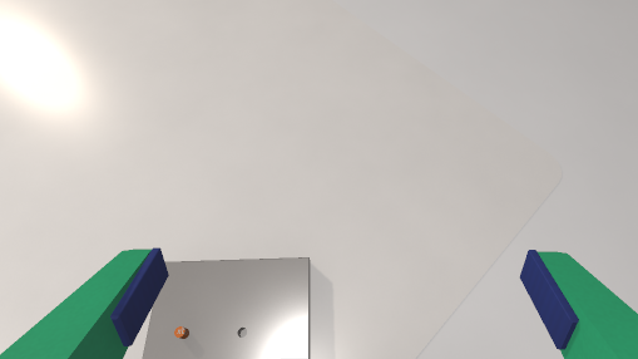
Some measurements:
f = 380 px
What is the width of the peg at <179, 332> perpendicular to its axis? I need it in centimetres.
0.4 cm

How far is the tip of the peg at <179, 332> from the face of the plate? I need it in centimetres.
0.6 cm

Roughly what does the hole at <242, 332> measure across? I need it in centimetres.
0.4 cm

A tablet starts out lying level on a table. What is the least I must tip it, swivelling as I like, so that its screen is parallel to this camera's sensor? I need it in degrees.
27°

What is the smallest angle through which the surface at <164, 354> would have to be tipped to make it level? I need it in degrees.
0°

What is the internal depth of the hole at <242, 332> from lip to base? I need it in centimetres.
0.6 cm

